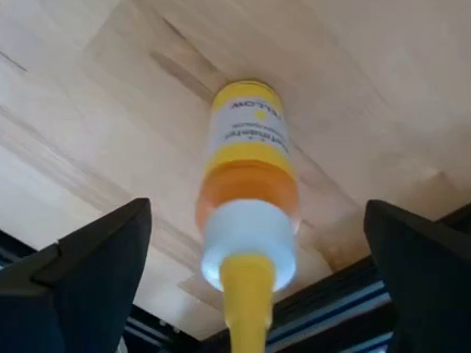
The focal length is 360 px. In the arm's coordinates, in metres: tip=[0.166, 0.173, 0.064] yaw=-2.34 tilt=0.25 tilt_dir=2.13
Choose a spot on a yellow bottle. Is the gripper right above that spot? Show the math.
Yellow bottle: at (246, 196)
Spot straight below the gripper: (262, 215)
Offset right in the picture ≈ -0.005 m
Offset up in the picture ≈ 0.009 m
Picture right, in the arm's axes = (cos(yaw), sin(yaw)) = (cos(-2.34), sin(-2.34)) = (-0.696, -0.718)
Picture up, in the arm's axes = (-sin(yaw), cos(yaw)) = (0.718, -0.696)
Move = offset right × picture right + offset up × picture up = -0.005 × (-0.696, -0.718) + 0.009 × (0.718, -0.696) = (0.010, -0.003) m
New position = tip + move = (0.166, 0.173) + (0.010, -0.003) = (0.176, 0.170) m
Length of the move = √(0.010² + (-0.003)²) = 0.010 m
Lined up (within 0.02 m)? 0.010 < 0.02, so yes
